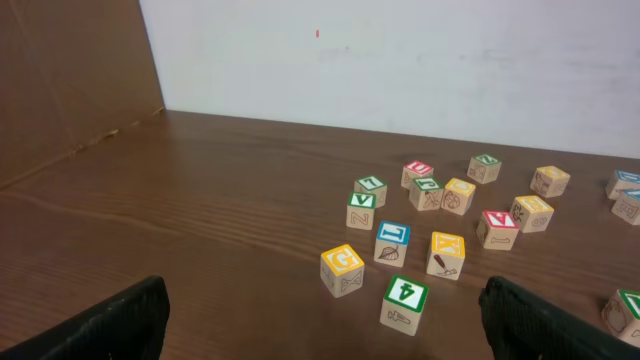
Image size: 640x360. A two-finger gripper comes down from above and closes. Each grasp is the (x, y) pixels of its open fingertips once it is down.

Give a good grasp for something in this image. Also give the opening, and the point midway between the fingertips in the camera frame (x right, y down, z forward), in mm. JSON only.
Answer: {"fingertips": [[374, 298], [434, 323]], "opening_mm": 52, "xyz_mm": [68, 110, 273]}

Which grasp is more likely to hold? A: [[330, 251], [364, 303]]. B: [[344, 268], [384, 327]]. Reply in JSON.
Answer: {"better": "A", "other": "finger_hits_object"}

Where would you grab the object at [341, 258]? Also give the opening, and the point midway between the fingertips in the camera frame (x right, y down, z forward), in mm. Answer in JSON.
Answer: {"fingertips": [[311, 256], [373, 302]], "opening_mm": 78, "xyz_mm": [17, 91, 303]}

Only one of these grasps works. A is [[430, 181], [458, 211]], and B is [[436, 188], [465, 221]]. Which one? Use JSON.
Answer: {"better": "B", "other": "finger_hits_object"}

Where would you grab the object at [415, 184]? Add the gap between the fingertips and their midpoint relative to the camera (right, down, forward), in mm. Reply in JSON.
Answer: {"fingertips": [[406, 201], [478, 204]], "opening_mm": 90, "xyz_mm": [150, 29, 406]}

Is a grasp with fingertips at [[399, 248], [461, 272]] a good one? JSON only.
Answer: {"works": false, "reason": "blocked"}

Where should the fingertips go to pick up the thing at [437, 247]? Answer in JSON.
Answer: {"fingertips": [[416, 255], [471, 267]]}

